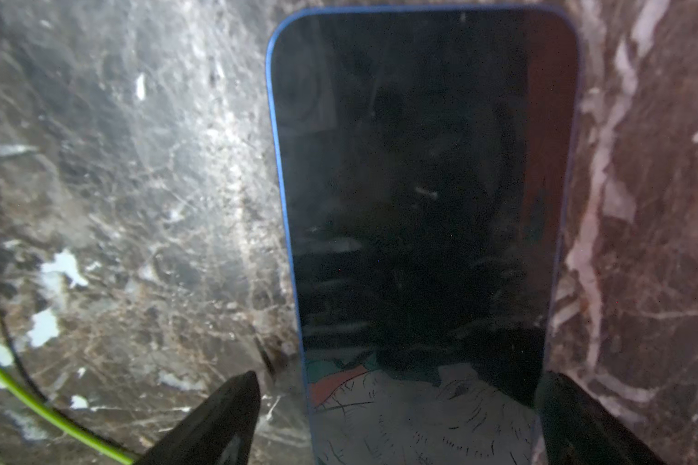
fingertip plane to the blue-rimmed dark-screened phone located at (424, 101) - 1.9 cm
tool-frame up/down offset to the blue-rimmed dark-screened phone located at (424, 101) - 7.7 cm up
